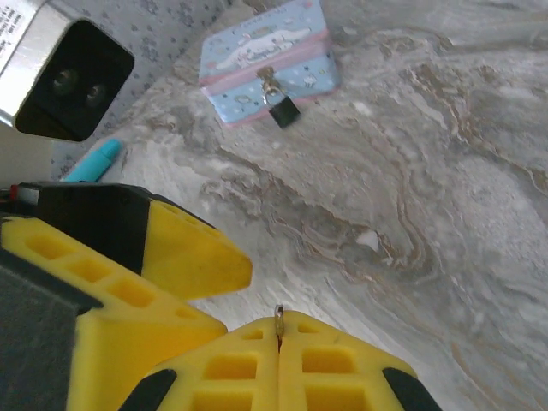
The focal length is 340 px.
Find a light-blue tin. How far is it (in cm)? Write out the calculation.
Position in the image: (286, 38)
Edges: (202, 85), (329, 39)
Size in the image = √((329 − 202)² + (85 − 39)²) = 135 px
Physical size ≈ 16.5 cm
Distance from the camera = focal length × physical size ÷ size in the image = 340 × 16.5 ÷ 135 = 41.6 cm
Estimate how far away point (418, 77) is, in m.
0.401
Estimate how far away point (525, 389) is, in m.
0.214
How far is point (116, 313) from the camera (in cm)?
7.0
